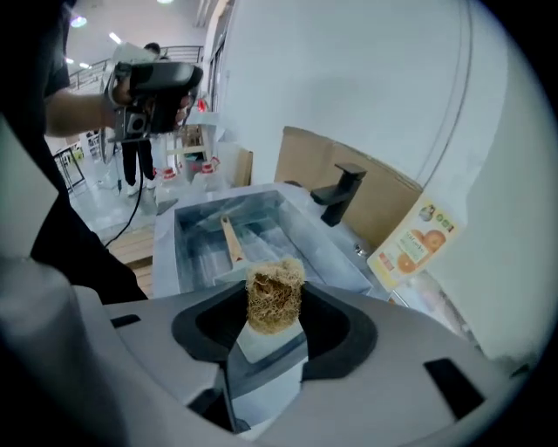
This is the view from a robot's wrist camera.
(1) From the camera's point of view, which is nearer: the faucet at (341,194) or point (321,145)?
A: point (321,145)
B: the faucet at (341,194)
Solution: B
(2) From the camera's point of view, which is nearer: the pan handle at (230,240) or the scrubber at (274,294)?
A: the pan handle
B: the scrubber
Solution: B
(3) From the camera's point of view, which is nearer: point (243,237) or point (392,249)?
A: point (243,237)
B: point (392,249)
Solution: B
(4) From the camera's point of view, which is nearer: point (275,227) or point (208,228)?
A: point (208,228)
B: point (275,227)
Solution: A
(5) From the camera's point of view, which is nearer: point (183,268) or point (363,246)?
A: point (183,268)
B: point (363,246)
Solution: A
